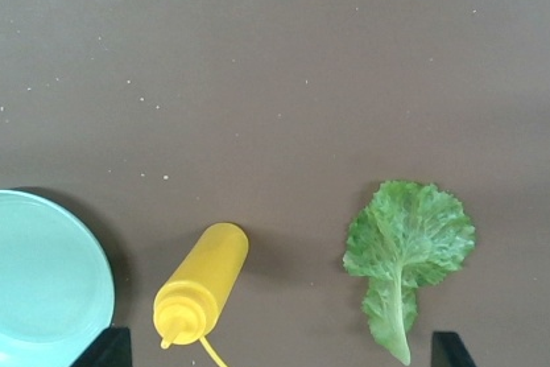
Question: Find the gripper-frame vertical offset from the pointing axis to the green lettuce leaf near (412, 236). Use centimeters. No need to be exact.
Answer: down 5

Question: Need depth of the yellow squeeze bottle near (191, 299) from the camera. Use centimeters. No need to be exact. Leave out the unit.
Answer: 35

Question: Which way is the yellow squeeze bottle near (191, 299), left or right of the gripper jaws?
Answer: left

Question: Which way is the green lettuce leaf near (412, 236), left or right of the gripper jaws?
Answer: right

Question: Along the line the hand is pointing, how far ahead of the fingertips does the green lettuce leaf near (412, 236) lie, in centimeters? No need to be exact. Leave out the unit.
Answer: 30

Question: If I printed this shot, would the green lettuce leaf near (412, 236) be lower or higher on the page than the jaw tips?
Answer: higher

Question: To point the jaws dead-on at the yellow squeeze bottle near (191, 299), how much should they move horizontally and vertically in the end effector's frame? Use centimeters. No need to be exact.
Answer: left 8, down 6

